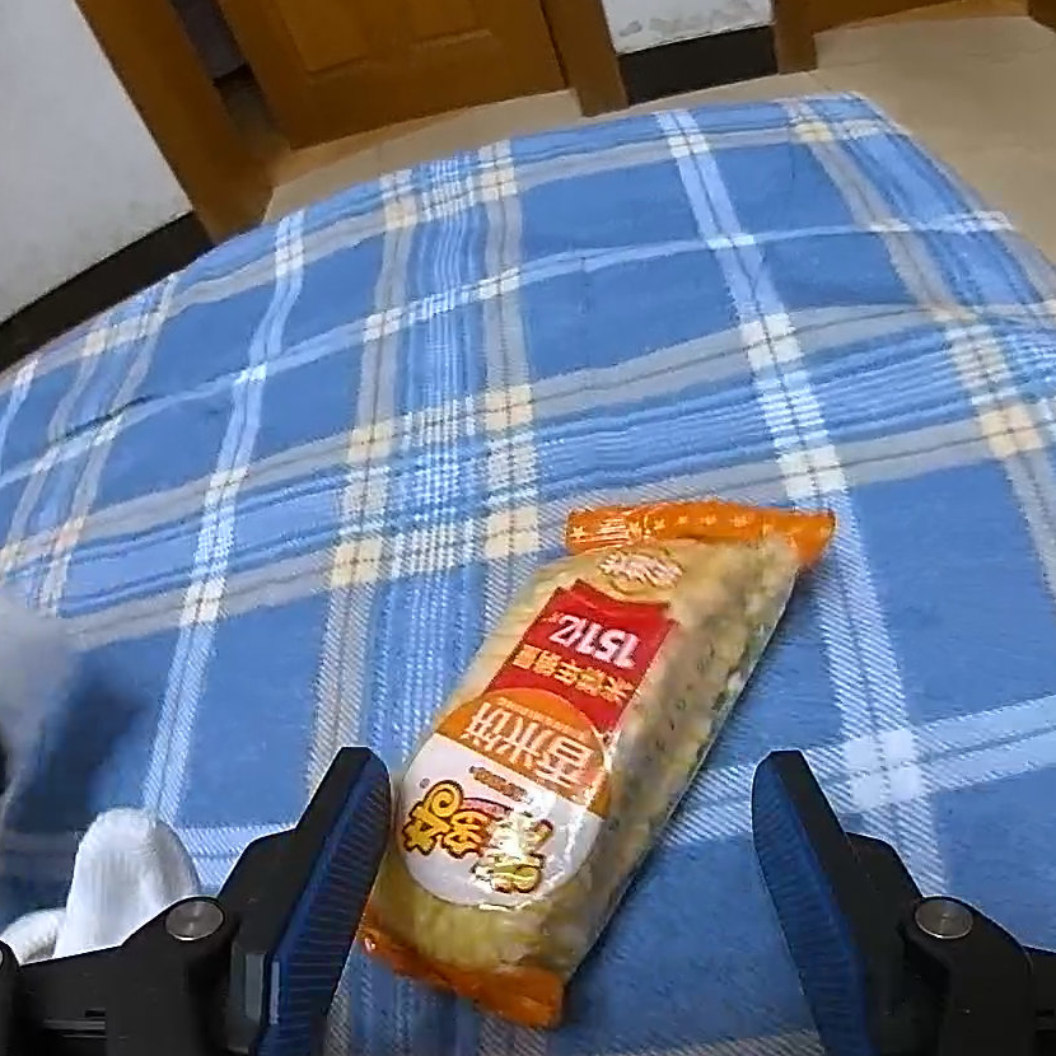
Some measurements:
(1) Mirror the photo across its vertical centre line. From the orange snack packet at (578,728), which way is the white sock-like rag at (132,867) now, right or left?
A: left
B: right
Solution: B: right
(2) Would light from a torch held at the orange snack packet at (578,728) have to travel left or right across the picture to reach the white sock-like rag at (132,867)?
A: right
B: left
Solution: B: left
